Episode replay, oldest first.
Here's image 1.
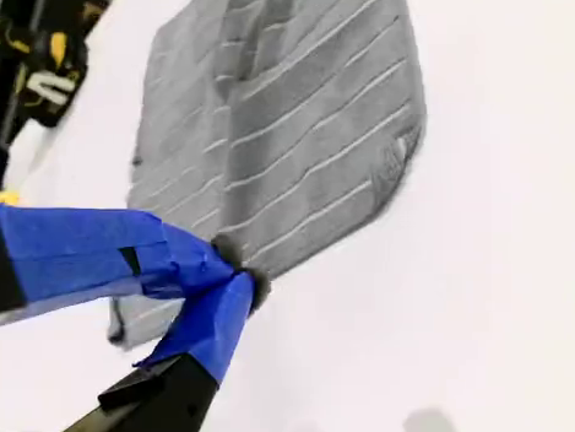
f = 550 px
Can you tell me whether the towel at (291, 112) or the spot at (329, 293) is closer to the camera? spot at (329, 293)
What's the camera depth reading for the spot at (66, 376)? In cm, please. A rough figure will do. 40
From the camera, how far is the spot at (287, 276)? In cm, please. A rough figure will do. 27
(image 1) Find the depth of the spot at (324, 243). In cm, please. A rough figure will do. 26
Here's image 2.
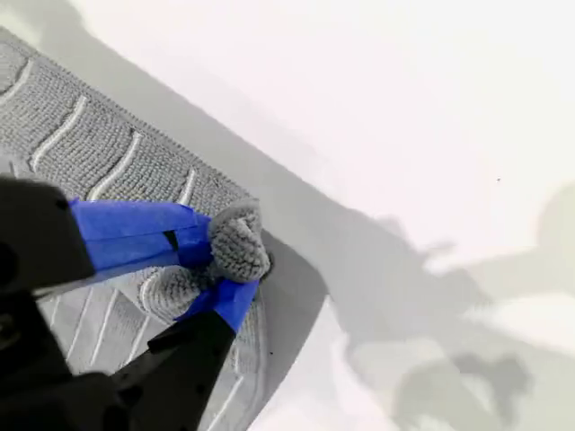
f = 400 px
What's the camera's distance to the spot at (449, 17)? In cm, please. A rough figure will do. 15
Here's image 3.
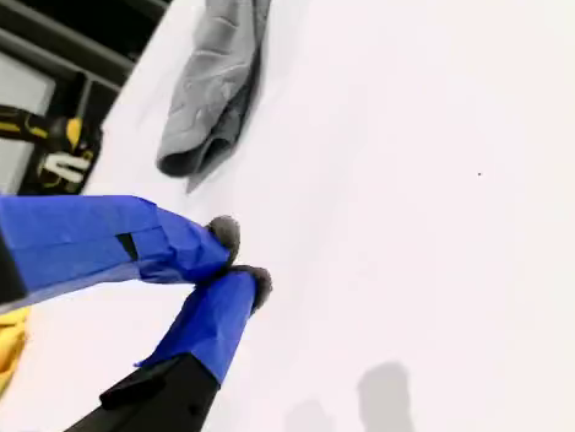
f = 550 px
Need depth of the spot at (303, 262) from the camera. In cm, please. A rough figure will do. 23
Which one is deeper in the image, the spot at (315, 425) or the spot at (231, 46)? spot at (231, 46)
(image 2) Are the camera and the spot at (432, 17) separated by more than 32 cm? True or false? False
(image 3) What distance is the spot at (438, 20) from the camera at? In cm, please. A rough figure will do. 21
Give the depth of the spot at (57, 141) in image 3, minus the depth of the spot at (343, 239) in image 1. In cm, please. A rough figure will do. 33
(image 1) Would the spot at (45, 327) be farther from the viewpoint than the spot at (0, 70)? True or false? False
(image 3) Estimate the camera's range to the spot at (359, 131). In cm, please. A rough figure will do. 23
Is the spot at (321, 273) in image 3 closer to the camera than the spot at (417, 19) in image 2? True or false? False
